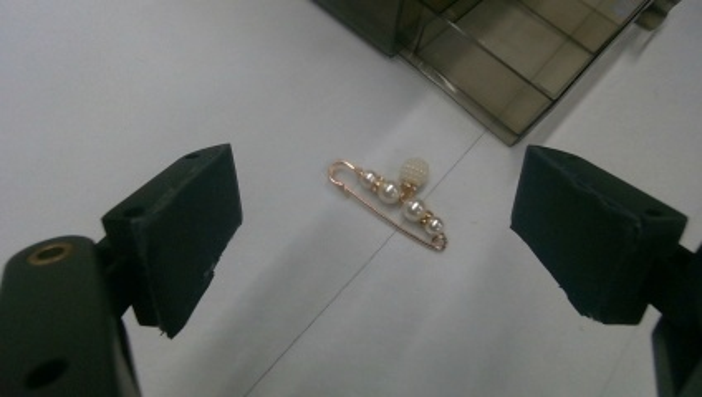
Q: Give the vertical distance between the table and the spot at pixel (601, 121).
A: Approximately 0.0 in
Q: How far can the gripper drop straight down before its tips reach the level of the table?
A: Approximately 1.7 in
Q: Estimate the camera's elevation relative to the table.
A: Approximately 5.5 in
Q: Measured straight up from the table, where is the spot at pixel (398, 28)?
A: Approximately 0.8 in
